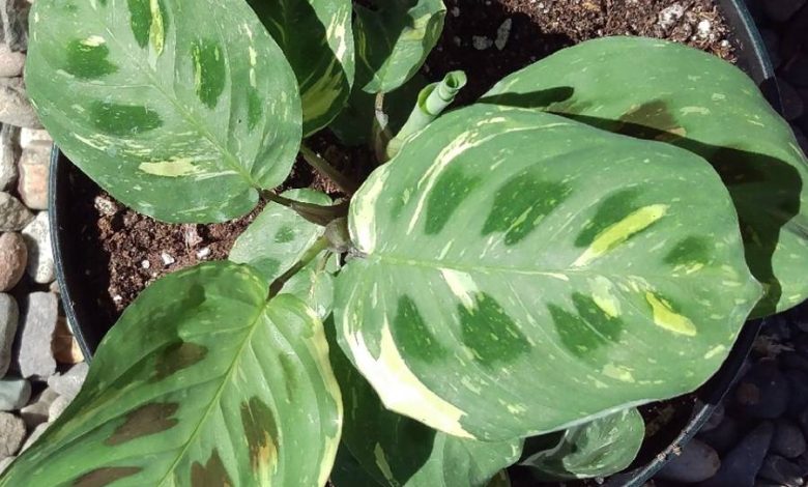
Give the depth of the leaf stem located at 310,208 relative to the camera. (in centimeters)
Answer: 41.9 cm.
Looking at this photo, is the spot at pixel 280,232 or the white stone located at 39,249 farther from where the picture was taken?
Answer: The white stone located at 39,249.
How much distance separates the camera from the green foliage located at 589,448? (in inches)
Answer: 17.0 in.
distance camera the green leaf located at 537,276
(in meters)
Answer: 0.337 m.
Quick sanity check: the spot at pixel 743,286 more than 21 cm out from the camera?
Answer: Yes.
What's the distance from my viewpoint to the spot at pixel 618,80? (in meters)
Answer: 0.385 m.
